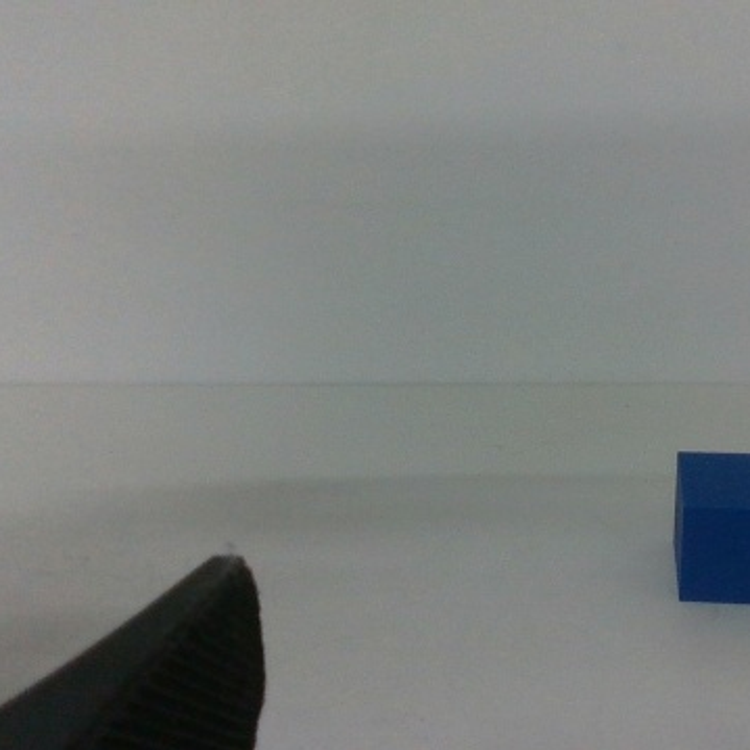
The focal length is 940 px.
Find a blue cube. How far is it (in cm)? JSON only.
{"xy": [736, 498], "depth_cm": 41.5}
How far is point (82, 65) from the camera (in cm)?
60.6
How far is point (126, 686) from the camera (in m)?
0.09
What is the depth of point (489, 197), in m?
0.62
